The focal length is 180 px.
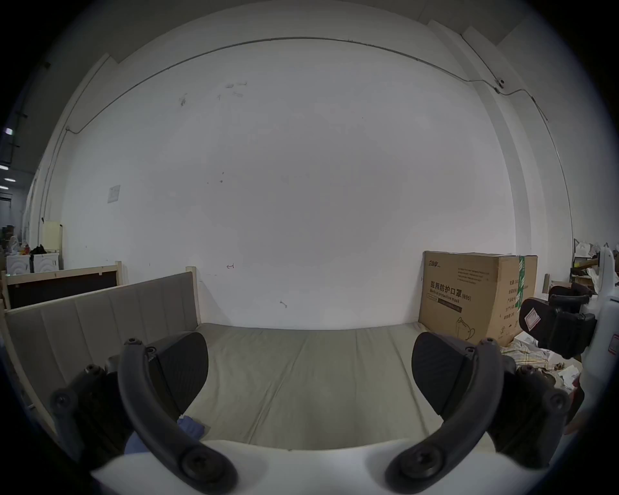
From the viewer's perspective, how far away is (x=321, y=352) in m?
0.794

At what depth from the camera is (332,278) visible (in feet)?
3.520

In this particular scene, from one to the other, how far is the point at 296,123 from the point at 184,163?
846mm

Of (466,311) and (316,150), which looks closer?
(466,311)

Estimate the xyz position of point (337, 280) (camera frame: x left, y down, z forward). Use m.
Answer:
(-0.162, 0.190, 1.073)

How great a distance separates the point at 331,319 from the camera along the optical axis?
42.21 inches

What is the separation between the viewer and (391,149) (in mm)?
1062

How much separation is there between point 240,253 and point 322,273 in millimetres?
504

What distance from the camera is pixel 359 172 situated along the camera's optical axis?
1066mm

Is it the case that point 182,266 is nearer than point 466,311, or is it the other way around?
point 466,311

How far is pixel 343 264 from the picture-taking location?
1074mm

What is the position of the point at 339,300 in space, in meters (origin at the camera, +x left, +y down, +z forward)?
(-0.181, 0.317, 1.074)

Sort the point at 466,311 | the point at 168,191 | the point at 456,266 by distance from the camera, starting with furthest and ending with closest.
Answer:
1. the point at 168,191
2. the point at 456,266
3. the point at 466,311

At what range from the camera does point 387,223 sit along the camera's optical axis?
1.075 m

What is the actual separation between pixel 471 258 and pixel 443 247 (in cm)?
46.4

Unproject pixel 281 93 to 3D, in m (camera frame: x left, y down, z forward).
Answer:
(0.209, -1.157, 1.044)

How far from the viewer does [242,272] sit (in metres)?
1.057

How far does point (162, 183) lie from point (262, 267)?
100.8 cm

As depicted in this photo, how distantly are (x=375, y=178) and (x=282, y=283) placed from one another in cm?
87.5

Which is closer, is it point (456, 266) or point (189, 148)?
point (456, 266)

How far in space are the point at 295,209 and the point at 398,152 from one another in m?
0.818

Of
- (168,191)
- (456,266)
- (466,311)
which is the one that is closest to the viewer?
(466,311)

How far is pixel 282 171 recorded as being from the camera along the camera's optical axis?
3.464ft
